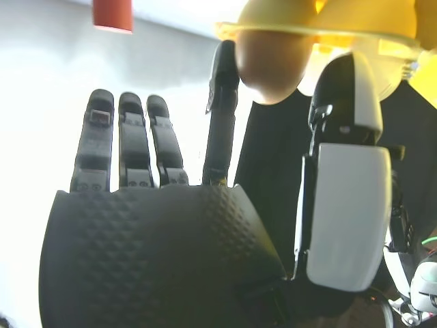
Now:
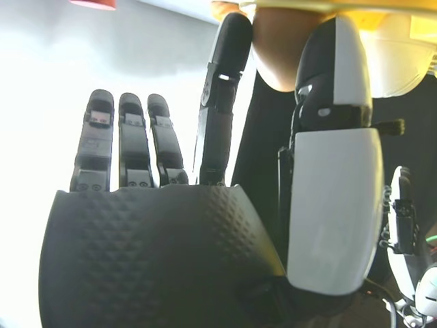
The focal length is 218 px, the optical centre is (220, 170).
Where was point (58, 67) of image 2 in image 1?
[74, 79]
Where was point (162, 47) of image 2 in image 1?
[168, 61]
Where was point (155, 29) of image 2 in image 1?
[162, 45]
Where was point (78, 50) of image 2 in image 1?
[93, 64]
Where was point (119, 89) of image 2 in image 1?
hidden
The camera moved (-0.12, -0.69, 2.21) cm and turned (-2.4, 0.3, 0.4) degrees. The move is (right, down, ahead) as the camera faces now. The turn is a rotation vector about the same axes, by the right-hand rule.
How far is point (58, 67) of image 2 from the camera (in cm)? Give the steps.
In image 1: (74, 79)
Lens distortion: too large to triangulate
Depth: about 24.5 cm
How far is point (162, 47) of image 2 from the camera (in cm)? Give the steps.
In image 1: (168, 61)
Lens distortion: small
Without the rotation = (168, 61) rotated by (2.4, -0.3, -0.4) degrees = (165, 50)
Parallax in x = 165 - 162 = 3 px, too small to triangulate
Depth: about 32.0 cm
